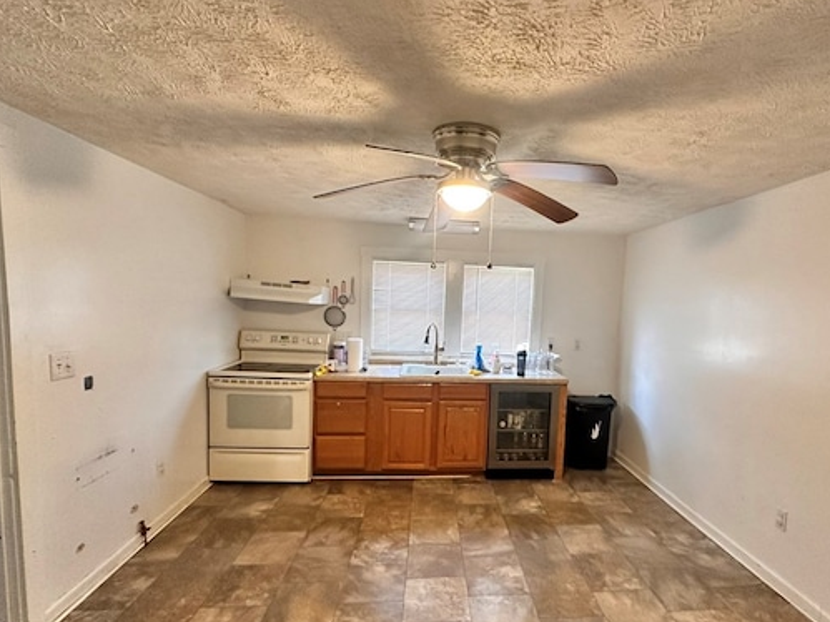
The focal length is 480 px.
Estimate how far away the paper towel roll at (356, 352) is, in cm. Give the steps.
Endpoints: (354, 337), (355, 372)
Real size ≈ 32.7 cm
Apparent size = √((355 − 354)² + (372 − 337)²) = 35 px
Distance = focal length × real size / apparent size = 480 × 32.7 / 35 = 448.5 cm
